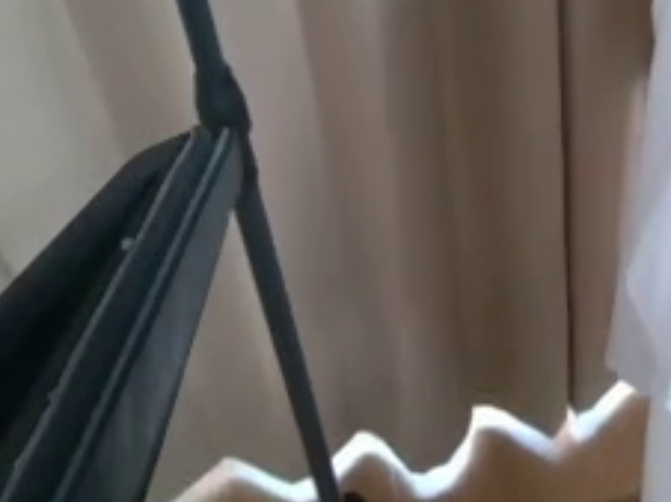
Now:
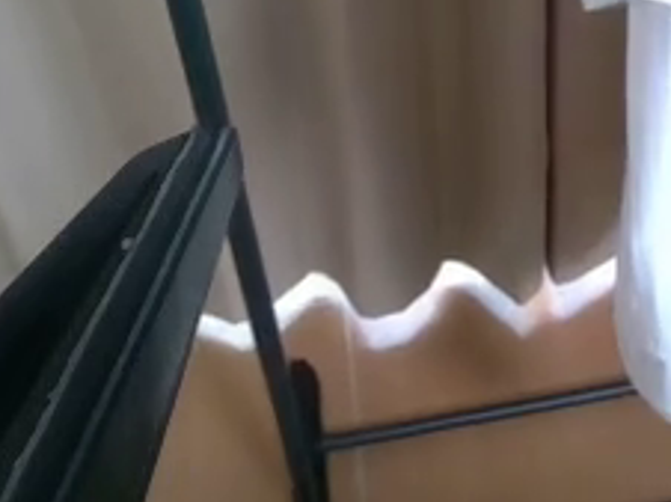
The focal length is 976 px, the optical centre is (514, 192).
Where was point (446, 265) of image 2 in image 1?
[480, 410]
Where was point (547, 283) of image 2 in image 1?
[569, 413]
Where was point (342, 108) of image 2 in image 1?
[385, 299]
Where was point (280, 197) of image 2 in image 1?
[332, 363]
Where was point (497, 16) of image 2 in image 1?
[514, 220]
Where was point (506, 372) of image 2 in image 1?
out of view
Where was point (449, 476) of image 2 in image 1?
out of view
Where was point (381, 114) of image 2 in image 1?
[418, 299]
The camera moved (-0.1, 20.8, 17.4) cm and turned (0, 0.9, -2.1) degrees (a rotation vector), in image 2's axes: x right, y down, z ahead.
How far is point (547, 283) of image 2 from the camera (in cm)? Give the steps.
Match in image 1: (569, 413)
Lens distortion: small
With the camera's turn undone = (569, 413) rotated by (0, -0.9, 2.1) degrees = (546, 414)
Shift in y = 414 - 283 = 131 px
Pixels from centre = 414 - 192 = 222 px
Depth = (focal length * move down - pixels from centre * move ahead) / shift = (976 * 20.8 - 222 * 17.4) / 131 = (20300.8 - 3862.8) / 131 = 16438 / 131 = 125.5 cm
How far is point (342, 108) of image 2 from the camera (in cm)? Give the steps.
Match in image 1: (385, 299)
Lens distortion: small
With the camera's turn undone = (385, 299) rotated by (0, -0.9, 2.1) degrees = (366, 294)
Shift in y = 294 - 108 = 186 px
Pixels from centre = 294 - 192 = 102 px
Depth = (focal length * move down - pixels from centre * move ahead) / shift = (976 * 20.8 - 102 * 17.4) / 186 = (20300.8 - 1774.8) / 186 = 18526 / 186 = 99.6 cm
